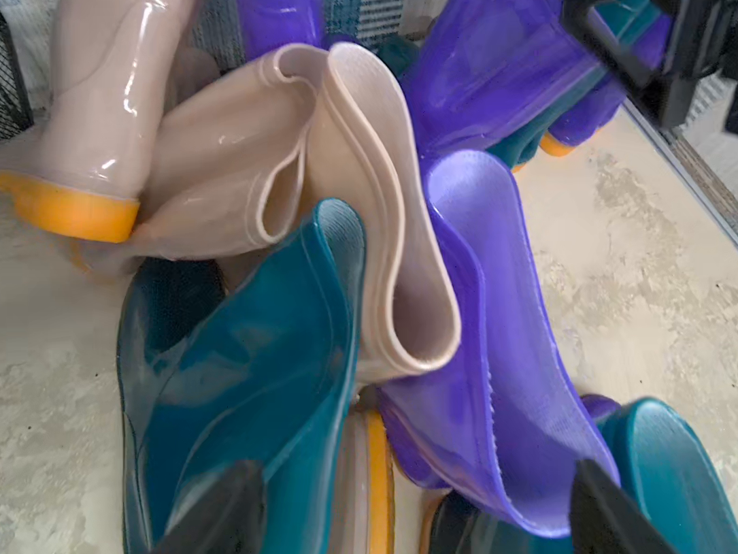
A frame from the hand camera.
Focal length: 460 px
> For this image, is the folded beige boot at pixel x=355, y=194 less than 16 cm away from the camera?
nope
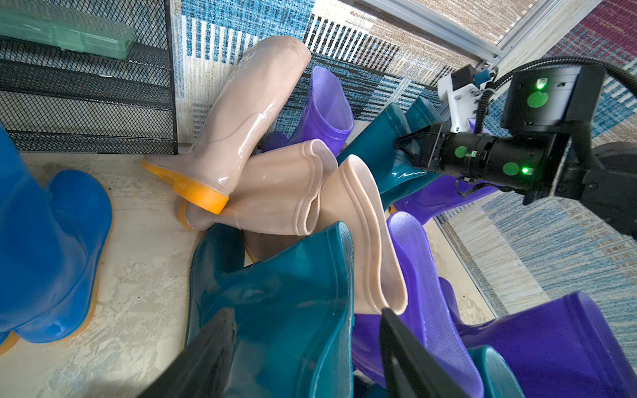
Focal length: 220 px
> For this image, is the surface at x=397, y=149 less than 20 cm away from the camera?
nope
